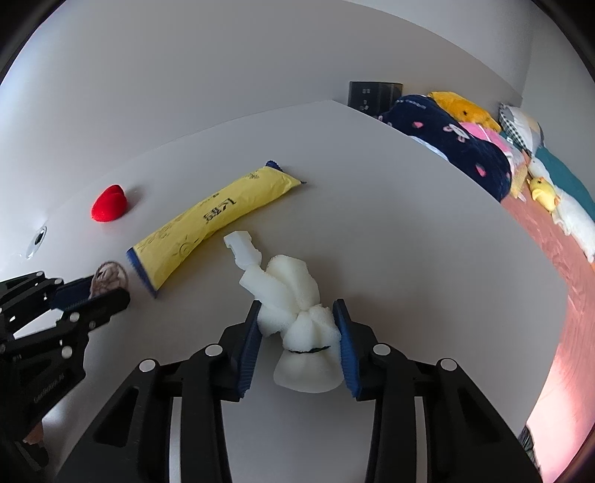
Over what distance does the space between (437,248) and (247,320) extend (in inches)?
5.70

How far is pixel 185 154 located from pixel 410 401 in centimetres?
31.2

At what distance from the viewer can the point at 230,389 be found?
62 mm

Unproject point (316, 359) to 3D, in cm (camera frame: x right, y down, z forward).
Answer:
(0.7, 4.6, 8.8)

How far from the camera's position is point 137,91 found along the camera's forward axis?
7.34 inches

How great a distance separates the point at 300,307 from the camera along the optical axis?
104 mm

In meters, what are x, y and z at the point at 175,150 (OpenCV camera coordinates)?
(-0.169, -0.138, 0.257)

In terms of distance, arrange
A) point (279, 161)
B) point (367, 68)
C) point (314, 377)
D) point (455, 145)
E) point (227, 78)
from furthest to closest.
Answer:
1. point (367, 68)
2. point (455, 145)
3. point (227, 78)
4. point (279, 161)
5. point (314, 377)

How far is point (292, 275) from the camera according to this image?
0.110m

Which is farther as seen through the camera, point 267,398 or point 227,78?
point 227,78

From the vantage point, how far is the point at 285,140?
0.250 m

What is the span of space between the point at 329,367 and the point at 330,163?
7.52 inches

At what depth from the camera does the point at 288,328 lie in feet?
0.323

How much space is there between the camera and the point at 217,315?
12.6cm

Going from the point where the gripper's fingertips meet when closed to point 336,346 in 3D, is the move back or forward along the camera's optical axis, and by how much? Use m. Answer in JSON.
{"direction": "back", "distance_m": 0.036}

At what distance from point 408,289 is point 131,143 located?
1.228ft

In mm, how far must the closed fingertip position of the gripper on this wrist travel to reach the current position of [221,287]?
52

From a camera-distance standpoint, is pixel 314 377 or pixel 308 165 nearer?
pixel 314 377

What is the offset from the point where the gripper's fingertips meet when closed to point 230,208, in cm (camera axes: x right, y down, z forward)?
(-4.9, -6.6, 2.3)

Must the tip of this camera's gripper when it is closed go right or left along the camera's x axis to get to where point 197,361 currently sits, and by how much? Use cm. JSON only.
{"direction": "left", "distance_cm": 3.7}

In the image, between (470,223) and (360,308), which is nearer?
(360,308)

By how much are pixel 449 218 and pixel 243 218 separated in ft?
0.587

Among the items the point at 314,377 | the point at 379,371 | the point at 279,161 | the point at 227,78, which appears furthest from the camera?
the point at 227,78

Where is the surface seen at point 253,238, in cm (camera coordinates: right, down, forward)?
(-3.2, -0.9, 16.0)

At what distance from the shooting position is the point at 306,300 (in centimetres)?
10.5

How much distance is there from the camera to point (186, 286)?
0.138 meters
